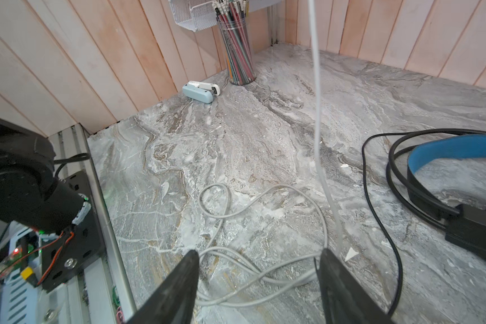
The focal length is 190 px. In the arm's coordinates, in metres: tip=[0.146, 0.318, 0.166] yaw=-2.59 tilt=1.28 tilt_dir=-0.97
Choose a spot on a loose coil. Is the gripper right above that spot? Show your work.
Loose coil: pixel (262, 275)
Where the gripper would land: (277, 313)
Gap right in the picture ≈ -0.015 m
Gap up in the picture ≈ 0.034 m
Picture right, in the arm's axes = (cos(yaw), sin(yaw)) = (cos(-2.59), sin(-2.59)) = (-0.852, -0.524)
Picture up, in the arm's axes = (-sin(yaw), cos(yaw)) = (0.524, -0.852)
Move = gap right × picture right + gap up × picture up = -0.015 × (-0.852, -0.524) + 0.034 × (0.524, -0.852) = (0.031, -0.021) m
New position = tip + move = (0.146, 0.318) + (0.031, -0.021) = (0.177, 0.297) m
Length of the move = √(0.031² + (-0.021)²) = 0.037 m
Lined up (within 0.02 m)? 0.037 ≥ 0.02, so no
